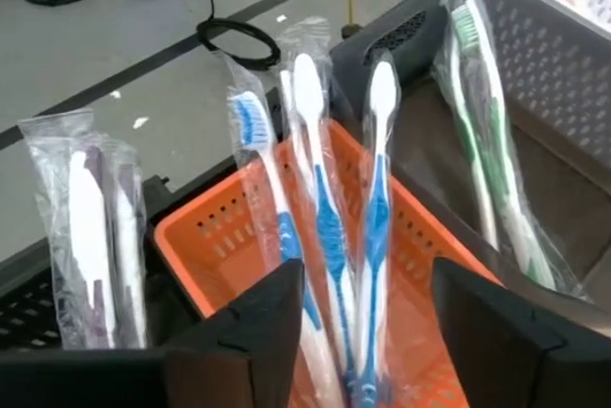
Is the green-handled wrapped toothbrush near x=483, y=144 on the gripper's line, within 5 cm? (Y/N) N.
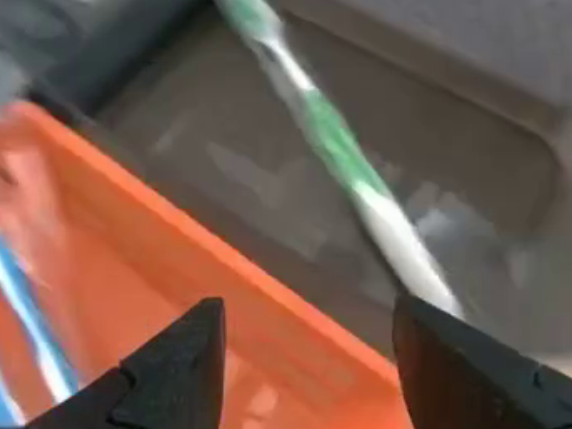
Is the orange bin near x=135, y=264 on the gripper's line, within 3 cm? (Y/N) N.
